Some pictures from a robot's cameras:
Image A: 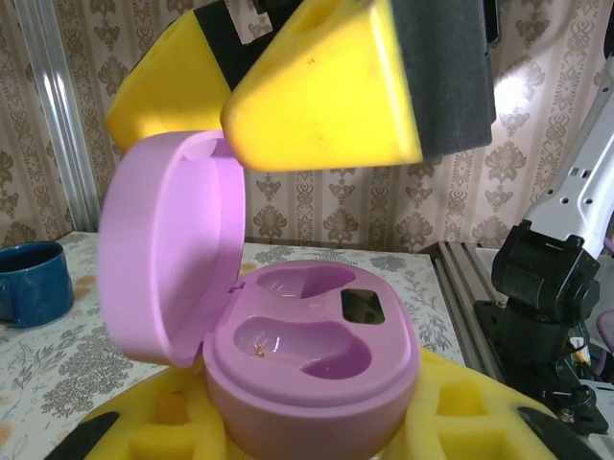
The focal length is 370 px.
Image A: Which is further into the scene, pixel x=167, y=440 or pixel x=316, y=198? pixel x=316, y=198
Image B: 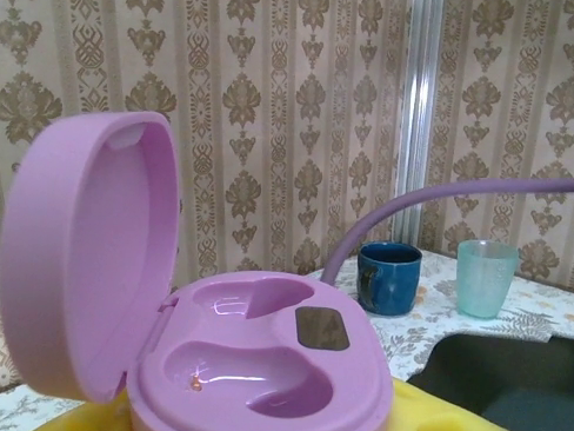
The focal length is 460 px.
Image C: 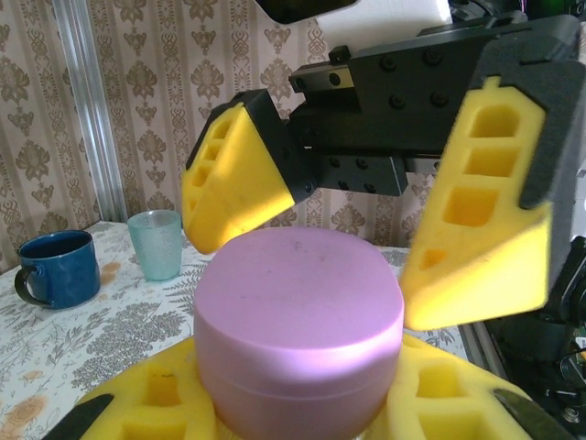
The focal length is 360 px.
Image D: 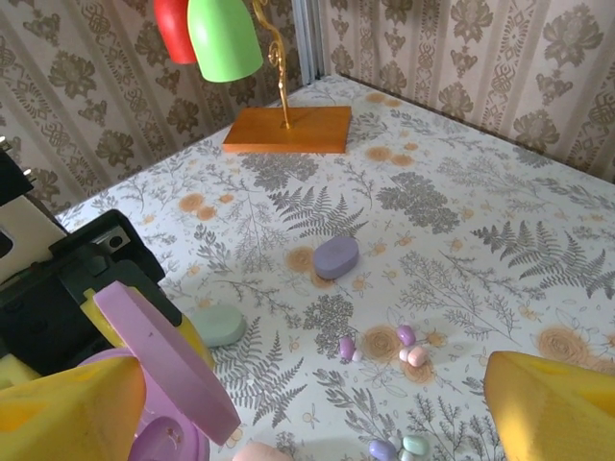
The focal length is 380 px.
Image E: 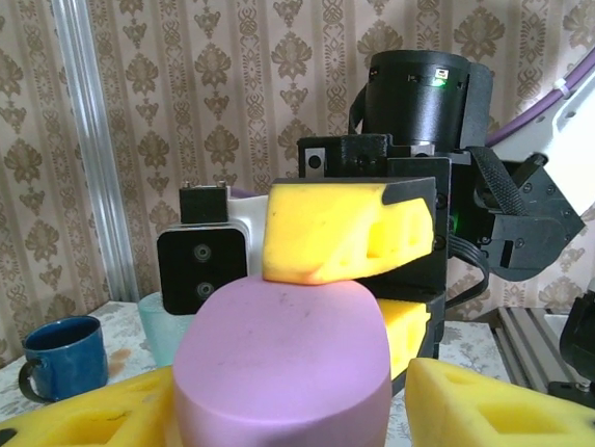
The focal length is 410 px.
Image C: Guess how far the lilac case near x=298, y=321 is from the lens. 2.2 inches
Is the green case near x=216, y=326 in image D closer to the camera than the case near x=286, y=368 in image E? no
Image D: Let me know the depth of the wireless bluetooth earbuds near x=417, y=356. 14.2 inches
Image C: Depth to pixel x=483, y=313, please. 3.4 inches
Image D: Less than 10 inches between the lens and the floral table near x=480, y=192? no
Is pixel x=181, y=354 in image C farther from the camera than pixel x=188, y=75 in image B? no
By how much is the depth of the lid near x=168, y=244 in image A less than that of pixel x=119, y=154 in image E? 28.5 inches
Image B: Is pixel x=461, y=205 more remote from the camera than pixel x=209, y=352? yes
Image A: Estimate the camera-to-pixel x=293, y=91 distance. 2.7 inches
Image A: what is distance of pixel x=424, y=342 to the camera 17.6 inches
